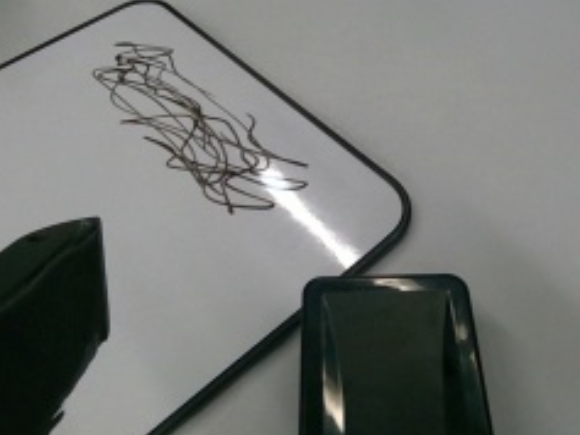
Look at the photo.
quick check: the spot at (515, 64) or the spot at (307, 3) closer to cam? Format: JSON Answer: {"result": "spot at (515, 64)"}
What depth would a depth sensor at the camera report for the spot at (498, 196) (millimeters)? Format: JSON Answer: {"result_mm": 204}
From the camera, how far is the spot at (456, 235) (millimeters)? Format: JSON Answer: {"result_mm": 197}
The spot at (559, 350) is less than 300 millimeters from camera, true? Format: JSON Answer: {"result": true}
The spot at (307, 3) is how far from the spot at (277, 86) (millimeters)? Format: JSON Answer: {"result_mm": 66}
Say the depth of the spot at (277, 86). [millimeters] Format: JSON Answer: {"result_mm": 250}
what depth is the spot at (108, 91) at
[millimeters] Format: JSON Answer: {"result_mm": 254}
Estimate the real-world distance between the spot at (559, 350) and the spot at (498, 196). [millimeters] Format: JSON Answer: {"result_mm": 62}
